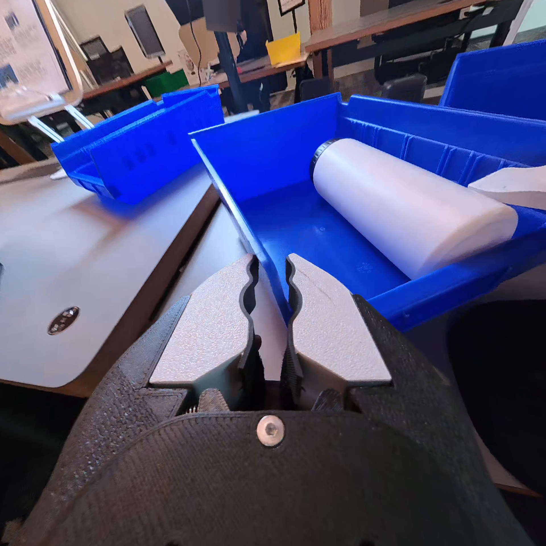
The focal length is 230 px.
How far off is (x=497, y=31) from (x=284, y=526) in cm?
239.4

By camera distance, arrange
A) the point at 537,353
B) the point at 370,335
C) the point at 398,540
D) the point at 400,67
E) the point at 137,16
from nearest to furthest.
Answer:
the point at 398,540 → the point at 370,335 → the point at 537,353 → the point at 400,67 → the point at 137,16

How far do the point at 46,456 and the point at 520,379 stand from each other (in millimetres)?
537

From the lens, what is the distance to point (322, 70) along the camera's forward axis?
1617 mm

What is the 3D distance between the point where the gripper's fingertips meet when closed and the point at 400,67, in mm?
2059

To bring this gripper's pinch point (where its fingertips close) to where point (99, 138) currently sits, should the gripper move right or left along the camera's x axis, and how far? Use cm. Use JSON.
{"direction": "left", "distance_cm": 37.6}

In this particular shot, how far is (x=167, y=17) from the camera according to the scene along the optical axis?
3.331 m

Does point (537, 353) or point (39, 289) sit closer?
point (537, 353)

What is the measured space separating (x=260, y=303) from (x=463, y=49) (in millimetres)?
2380

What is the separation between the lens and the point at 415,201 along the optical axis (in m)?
0.168

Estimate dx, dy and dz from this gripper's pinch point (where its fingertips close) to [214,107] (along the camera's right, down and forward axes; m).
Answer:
(-0.118, -0.324, 0.318)

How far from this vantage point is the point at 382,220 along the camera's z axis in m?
0.189

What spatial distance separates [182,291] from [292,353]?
251 millimetres

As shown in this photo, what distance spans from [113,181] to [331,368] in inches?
17.74

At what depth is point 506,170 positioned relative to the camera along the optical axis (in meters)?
0.155

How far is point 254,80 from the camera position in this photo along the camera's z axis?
1538mm

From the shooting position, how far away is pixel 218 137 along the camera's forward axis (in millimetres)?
285

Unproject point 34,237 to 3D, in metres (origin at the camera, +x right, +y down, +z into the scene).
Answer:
(-0.448, -0.066, 0.430)

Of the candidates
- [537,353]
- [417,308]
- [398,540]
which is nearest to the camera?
[398,540]

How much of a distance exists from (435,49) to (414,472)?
218.2 centimetres

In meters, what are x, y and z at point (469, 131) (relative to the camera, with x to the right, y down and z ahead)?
(0.158, -0.114, 0.184)

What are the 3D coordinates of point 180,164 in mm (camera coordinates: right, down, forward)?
(-185, -216, 458)

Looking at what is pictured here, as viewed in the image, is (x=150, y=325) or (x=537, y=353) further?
(x=150, y=325)

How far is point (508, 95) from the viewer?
1.121 ft

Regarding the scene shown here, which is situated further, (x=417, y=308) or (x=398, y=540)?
(x=417, y=308)

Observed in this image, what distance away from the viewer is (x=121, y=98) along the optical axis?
1.748 metres

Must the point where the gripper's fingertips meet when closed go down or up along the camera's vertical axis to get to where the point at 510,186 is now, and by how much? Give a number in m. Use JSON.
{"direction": "up", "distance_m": 0.046}
